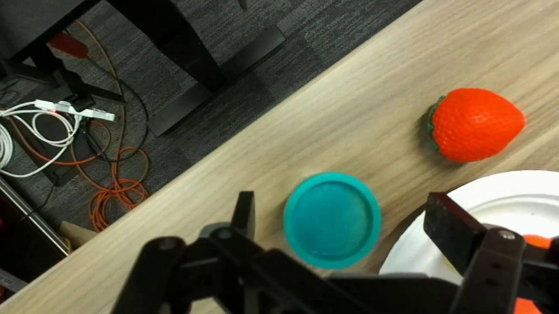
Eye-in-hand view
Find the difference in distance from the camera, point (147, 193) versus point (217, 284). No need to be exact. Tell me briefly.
Roughly 1.2 metres.
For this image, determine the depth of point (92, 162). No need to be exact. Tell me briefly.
1.3 metres or so.
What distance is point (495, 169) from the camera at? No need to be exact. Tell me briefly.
0.2 metres from the camera.
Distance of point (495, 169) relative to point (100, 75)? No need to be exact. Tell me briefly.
Best guess: 1.4 metres.
